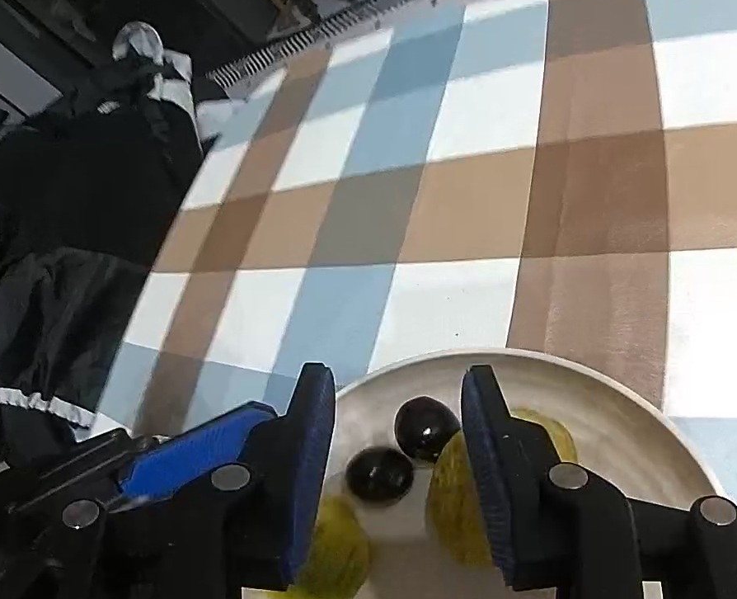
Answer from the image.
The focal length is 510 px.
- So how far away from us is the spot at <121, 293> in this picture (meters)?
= 0.559
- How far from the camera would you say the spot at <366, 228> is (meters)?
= 0.281
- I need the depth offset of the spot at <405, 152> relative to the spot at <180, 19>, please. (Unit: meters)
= -1.408
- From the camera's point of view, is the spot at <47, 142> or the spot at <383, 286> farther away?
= spot at <47, 142>
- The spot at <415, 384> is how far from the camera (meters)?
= 0.192
